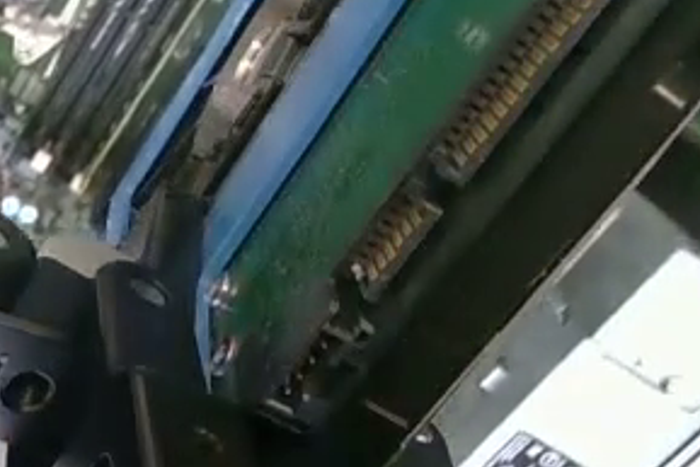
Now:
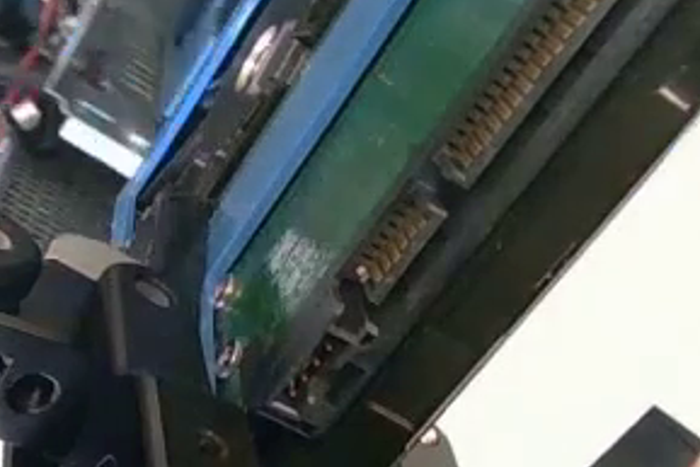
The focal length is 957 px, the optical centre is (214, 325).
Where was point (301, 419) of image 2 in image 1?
moved
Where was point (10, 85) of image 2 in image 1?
hidden
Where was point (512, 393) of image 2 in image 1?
out of view
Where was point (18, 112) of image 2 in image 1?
hidden
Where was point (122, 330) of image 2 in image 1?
on the gripper
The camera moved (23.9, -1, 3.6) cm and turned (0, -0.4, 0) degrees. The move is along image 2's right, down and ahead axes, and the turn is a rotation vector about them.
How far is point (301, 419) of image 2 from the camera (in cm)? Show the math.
Same point in image 1: it moved, so can't triangulate
Depth by eye ≈ 10.9 cm
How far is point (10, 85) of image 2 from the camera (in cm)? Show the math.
Same point in image 1: hidden, so can't triangulate
Depth by eye ≈ 34.8 cm
